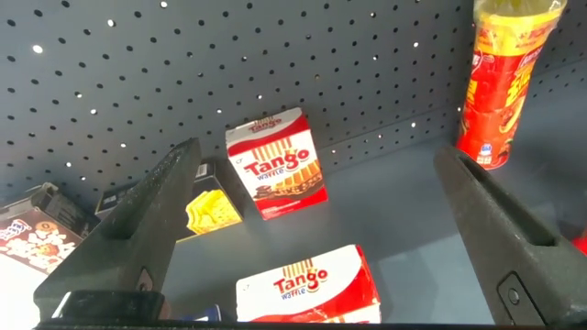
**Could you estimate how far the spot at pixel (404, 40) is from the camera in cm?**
35.5 cm

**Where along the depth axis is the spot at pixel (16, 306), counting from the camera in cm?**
40.9 cm

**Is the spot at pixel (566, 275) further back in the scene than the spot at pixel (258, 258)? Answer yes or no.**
no

